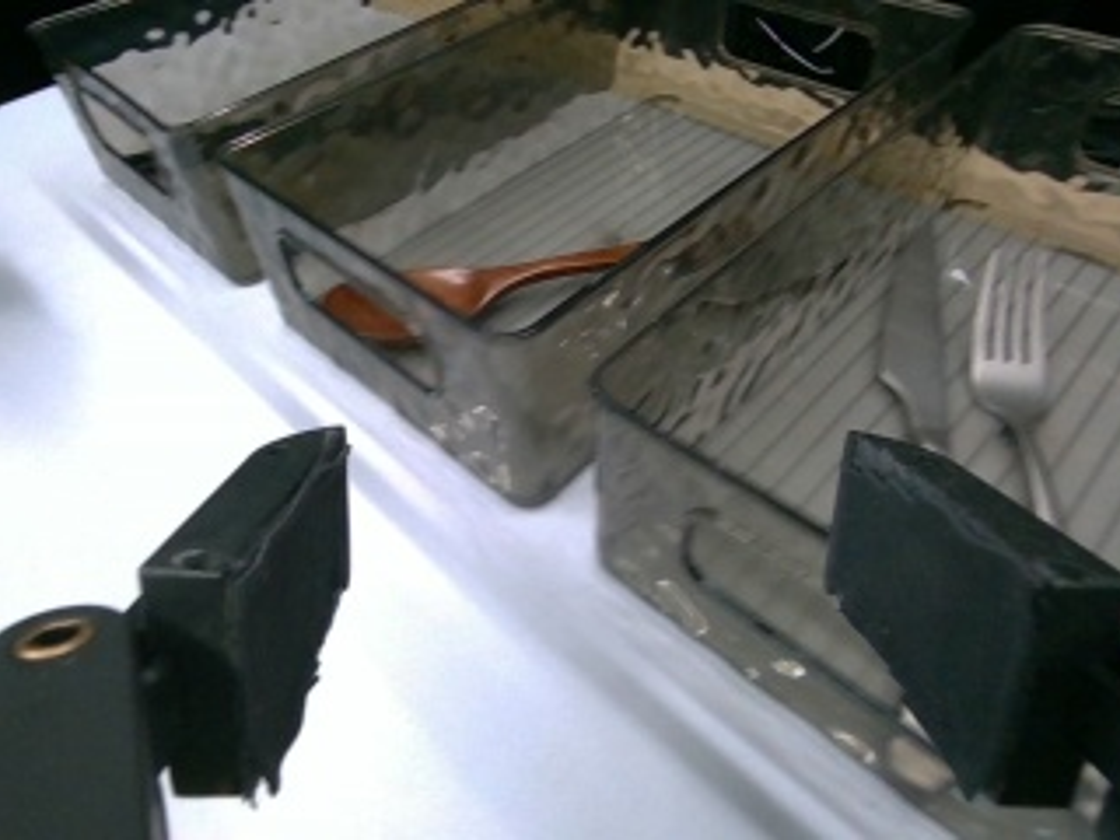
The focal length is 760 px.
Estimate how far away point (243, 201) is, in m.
0.27
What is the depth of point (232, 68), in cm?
40.8
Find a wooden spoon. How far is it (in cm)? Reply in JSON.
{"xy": [474, 288], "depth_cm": 30.5}
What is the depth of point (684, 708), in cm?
20.3
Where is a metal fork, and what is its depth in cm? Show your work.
Location: (1013, 369)
Endpoints: (975, 389), (1048, 385)
Size in the image = √((1048 - 975)² + (389 - 385)²) = 73 px
Real size ≈ 2.4 cm
Depth = focal length × real size / size in the image = 760 × 2.4 / 73 = 25.0 cm
